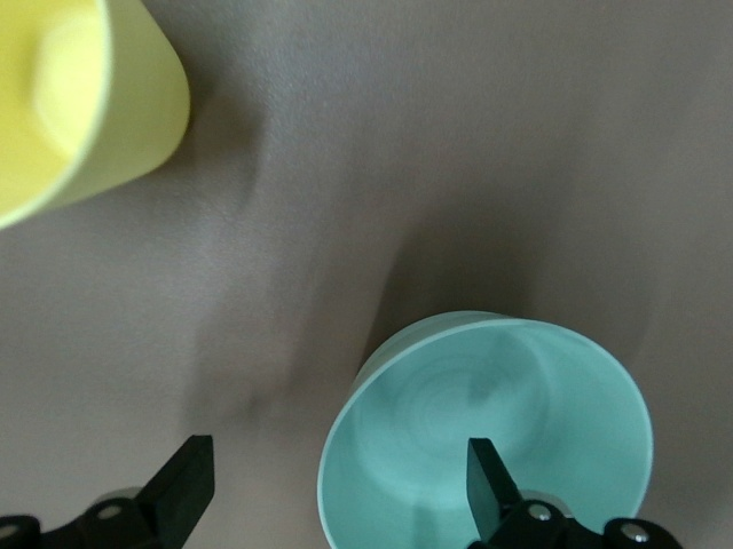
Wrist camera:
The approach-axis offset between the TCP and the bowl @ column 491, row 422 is 3.4 cm.
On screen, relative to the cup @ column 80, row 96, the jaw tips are lower.
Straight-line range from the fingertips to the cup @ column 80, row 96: 15.0 cm.
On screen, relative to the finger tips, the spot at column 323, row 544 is lower.
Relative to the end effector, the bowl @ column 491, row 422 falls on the right.
